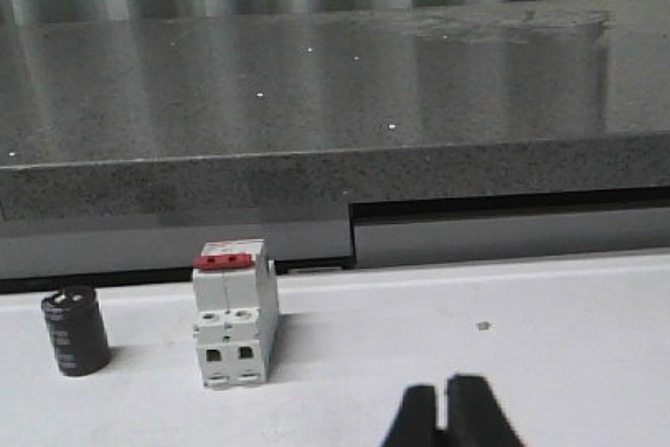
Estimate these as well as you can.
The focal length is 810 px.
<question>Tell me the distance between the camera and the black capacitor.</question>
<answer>465 millimetres.</answer>
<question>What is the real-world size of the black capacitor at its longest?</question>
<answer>52 millimetres.</answer>
